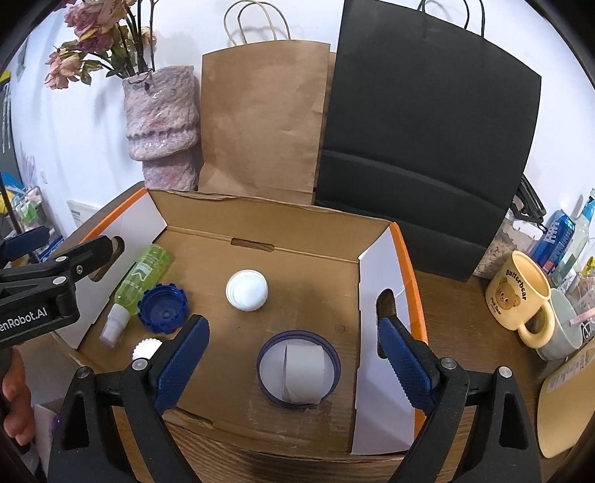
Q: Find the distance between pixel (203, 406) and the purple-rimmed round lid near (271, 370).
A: Roughly 0.066 m in a straight line.
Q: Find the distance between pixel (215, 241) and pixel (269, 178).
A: Roughly 0.112 m in a straight line.
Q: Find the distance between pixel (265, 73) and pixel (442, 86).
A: Roughly 0.214 m in a straight line.
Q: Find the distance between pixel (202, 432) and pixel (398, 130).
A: Roughly 0.328 m in a straight line.
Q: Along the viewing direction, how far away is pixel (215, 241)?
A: 0.290 m from the camera.
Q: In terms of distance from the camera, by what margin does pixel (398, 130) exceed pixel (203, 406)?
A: That's about 0.068 m.
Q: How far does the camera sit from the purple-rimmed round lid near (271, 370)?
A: It's roughly 0.160 m from the lens.
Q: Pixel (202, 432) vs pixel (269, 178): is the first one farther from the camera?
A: Nope.
